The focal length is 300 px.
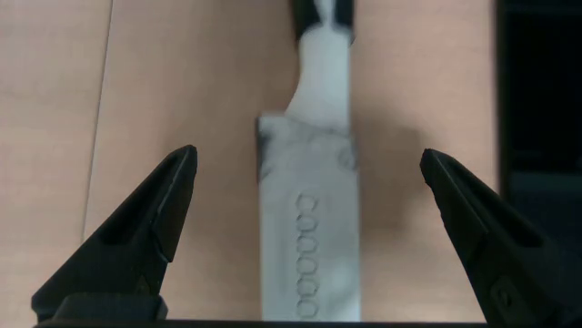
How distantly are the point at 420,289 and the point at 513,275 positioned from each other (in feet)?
0.28

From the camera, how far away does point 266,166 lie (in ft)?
0.48

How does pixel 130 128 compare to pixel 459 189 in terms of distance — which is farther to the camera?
pixel 130 128

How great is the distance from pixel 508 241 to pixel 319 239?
76 mm

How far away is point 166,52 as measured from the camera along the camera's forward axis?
168mm

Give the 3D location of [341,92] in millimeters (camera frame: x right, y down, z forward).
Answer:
(26, -36, 150)

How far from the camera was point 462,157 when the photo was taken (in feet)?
0.53

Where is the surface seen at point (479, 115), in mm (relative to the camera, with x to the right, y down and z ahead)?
(104, -27, 163)

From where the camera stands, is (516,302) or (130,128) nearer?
(516,302)

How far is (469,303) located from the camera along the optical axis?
0.15 metres

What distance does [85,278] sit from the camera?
0.218 feet

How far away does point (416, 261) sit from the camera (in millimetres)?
152

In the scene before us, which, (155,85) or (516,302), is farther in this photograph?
(155,85)

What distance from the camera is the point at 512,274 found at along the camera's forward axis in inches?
2.95

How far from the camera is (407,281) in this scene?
151 mm

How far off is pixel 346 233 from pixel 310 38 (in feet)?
0.32

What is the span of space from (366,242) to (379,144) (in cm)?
5.2

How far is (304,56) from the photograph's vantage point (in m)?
0.15

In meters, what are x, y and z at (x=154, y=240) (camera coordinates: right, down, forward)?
(-0.039, 0.021, 0.084)

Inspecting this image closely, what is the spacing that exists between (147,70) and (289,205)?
0.361 ft

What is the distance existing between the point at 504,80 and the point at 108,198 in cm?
22.4
